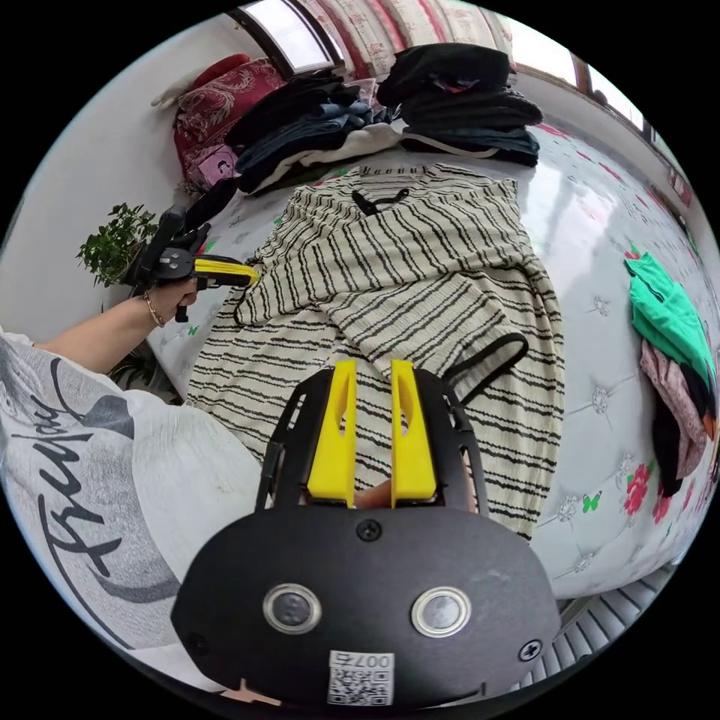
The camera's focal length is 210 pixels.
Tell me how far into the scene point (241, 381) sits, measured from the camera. Approx. 27.4 centimeters
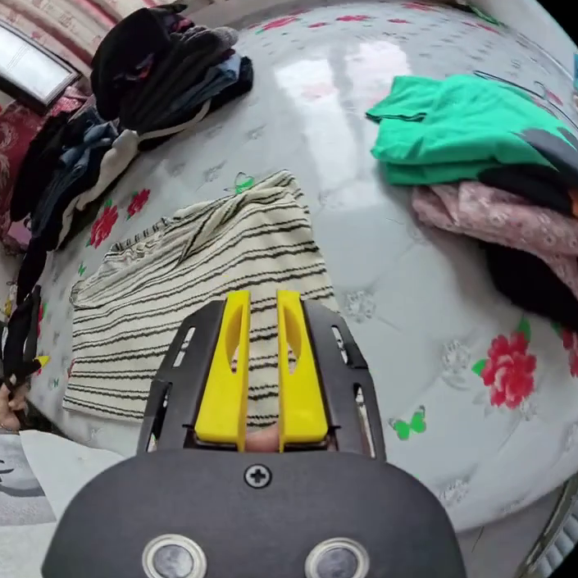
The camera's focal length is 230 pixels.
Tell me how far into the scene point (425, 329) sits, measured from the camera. Approx. 20.0 centimeters
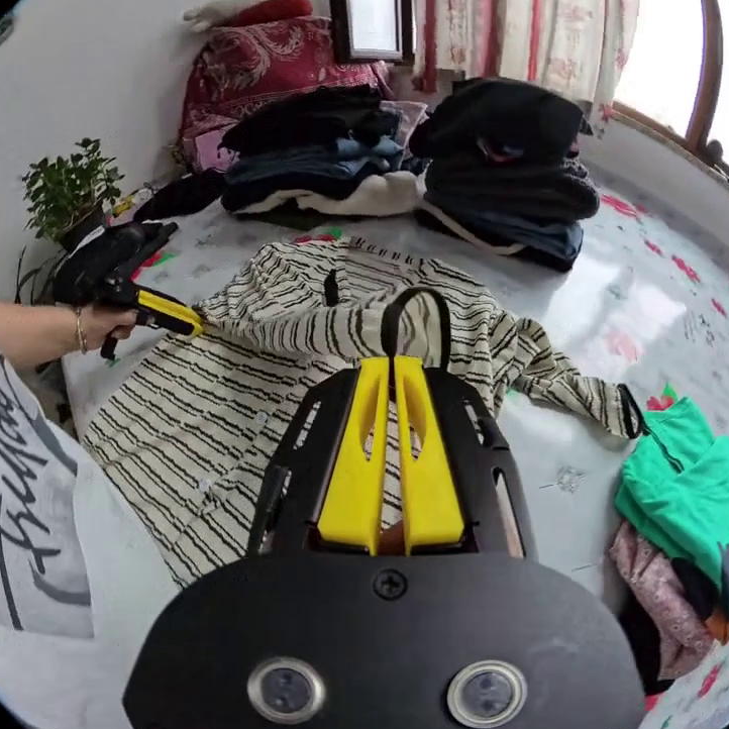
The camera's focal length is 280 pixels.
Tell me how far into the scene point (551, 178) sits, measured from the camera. Approx. 36.1 centimeters
